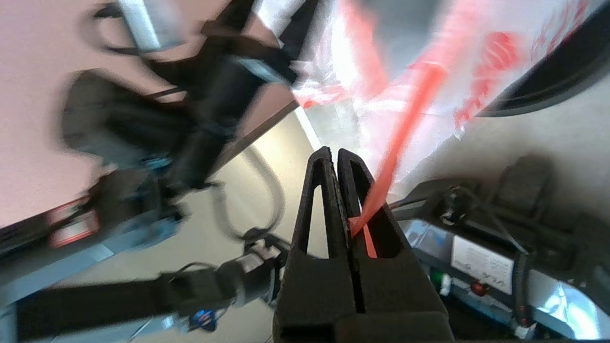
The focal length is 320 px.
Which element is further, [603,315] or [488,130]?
[488,130]

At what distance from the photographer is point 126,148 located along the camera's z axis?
22.9cm

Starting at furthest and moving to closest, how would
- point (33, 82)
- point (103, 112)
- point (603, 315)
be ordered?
point (33, 82) → point (603, 315) → point (103, 112)

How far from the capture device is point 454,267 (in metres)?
0.528

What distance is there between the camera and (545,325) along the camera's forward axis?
0.483 meters

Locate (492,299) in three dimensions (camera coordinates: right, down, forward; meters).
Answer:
(0.306, 0.209, 0.512)

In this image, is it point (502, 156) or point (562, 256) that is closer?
point (562, 256)

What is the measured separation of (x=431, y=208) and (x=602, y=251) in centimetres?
22.8

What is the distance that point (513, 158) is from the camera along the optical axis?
1.983 feet

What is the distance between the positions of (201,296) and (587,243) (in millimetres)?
558

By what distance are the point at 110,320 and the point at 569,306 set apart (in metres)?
0.594

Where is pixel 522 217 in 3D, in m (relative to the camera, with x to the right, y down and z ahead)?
(0.334, 0.071, 0.484)

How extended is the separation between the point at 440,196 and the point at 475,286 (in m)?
0.158

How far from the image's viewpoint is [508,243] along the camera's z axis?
44.3cm

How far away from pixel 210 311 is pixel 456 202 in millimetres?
416

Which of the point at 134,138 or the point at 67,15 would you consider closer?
the point at 134,138

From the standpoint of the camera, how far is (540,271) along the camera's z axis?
0.420 metres

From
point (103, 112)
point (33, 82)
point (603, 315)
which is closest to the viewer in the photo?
point (103, 112)

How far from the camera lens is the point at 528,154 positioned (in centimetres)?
58.1

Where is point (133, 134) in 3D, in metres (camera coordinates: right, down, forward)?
(-0.122, -0.027, 0.228)

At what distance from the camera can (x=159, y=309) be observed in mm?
438

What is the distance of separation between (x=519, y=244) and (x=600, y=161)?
0.764 feet

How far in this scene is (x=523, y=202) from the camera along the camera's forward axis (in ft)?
1.652
